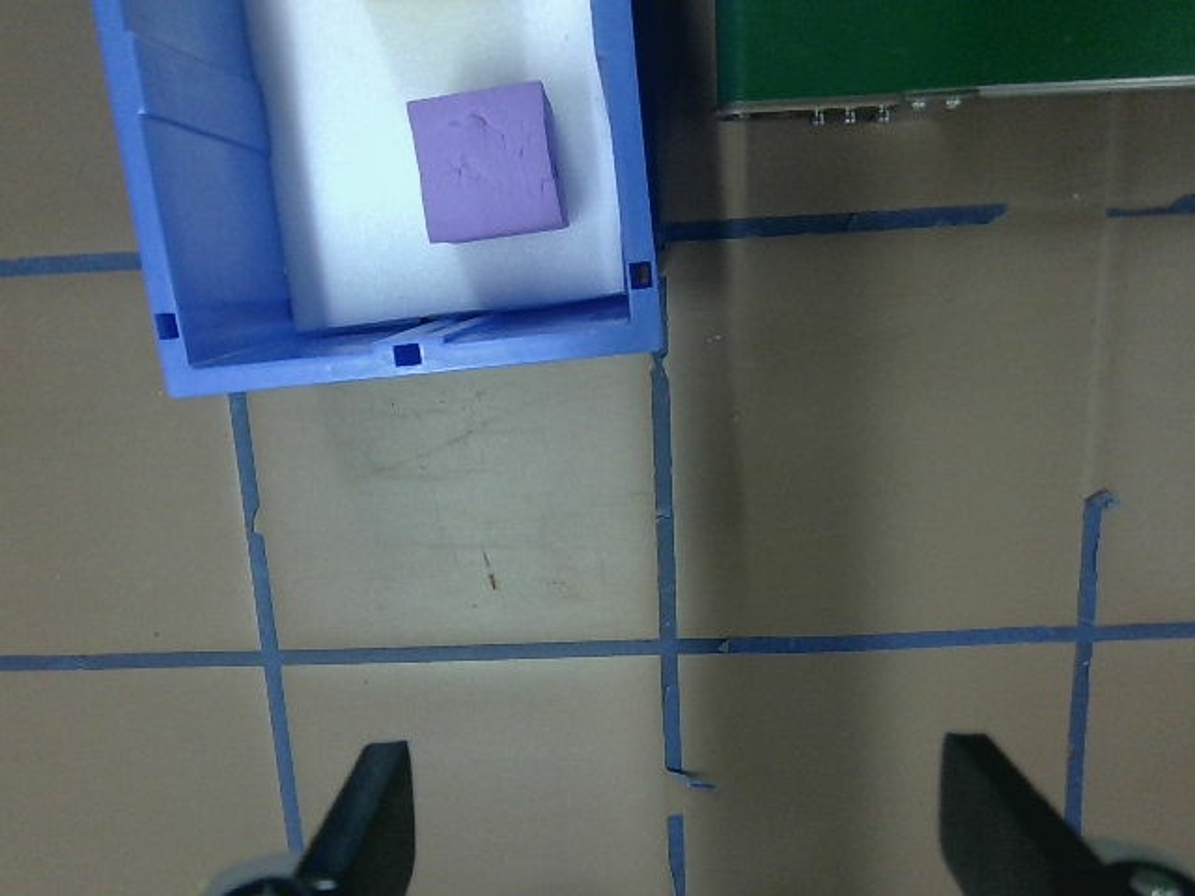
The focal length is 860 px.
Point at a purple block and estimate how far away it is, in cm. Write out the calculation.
Position in the image: (486, 161)
Edges: (475, 91), (499, 238)
Size in the image = √((499 − 475)² + (238 − 91)²) = 149 px
Real size ≈ 6.1 cm
Distance from the camera = focal length × real size / size in the image = 860 × 6.1 / 149 = 35.2 cm
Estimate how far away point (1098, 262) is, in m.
0.450
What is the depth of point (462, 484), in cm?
49.9
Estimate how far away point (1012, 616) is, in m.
0.495
